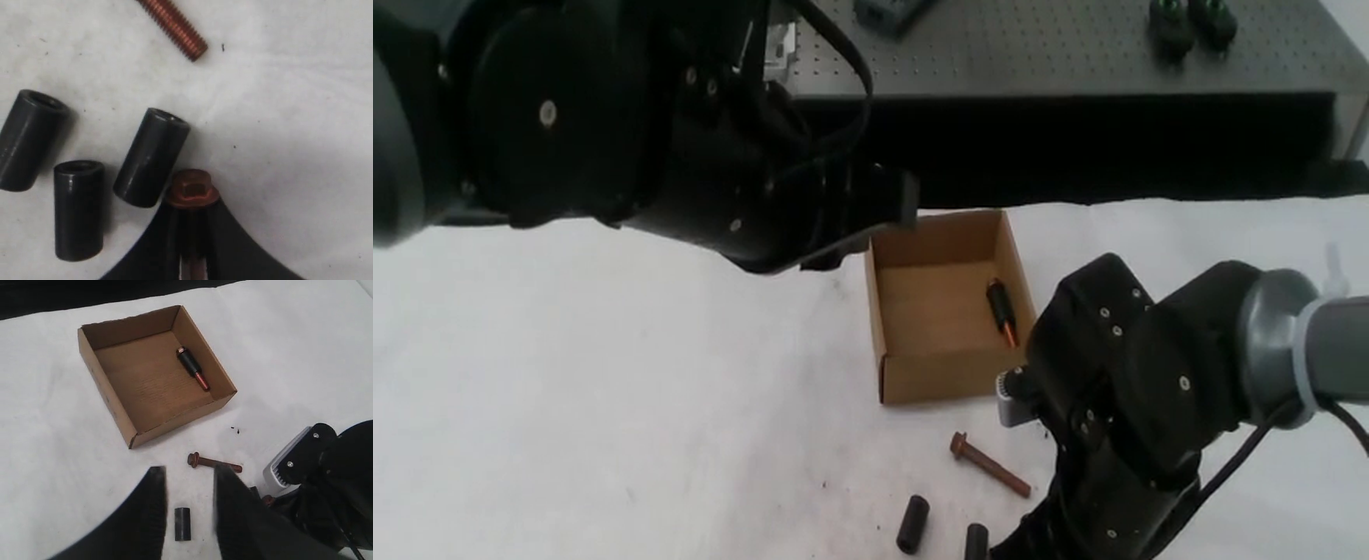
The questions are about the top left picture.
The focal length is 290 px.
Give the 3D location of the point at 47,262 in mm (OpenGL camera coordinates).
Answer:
(-60, -57, -123)

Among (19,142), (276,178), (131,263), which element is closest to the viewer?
(131,263)

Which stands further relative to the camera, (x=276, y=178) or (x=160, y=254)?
(x=276, y=178)

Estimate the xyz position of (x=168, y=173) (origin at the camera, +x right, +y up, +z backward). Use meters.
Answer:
(-0.007, -0.017, -0.105)

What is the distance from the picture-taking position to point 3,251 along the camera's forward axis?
0.121 m

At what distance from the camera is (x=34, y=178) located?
104 mm

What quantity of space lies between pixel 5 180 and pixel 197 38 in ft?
0.265

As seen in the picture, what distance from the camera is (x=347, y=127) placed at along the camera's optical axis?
116mm

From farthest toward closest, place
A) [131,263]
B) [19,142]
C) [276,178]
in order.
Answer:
[276,178]
[19,142]
[131,263]

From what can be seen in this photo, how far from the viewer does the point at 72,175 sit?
9.9 centimetres

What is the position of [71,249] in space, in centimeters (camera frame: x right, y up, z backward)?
(-4.2, -4.4, -10.3)

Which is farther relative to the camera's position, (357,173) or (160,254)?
(357,173)

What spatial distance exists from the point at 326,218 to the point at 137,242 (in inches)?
3.29

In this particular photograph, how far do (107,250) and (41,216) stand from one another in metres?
0.031

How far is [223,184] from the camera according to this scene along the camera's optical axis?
119mm

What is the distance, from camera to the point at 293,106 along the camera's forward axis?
114mm

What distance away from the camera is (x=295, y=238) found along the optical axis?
0.124 metres

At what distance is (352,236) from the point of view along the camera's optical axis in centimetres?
12.5

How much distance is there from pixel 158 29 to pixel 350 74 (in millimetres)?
76

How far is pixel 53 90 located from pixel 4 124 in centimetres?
2.1

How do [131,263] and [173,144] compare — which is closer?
[131,263]

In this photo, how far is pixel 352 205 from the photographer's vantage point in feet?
0.402

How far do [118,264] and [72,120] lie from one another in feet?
0.197
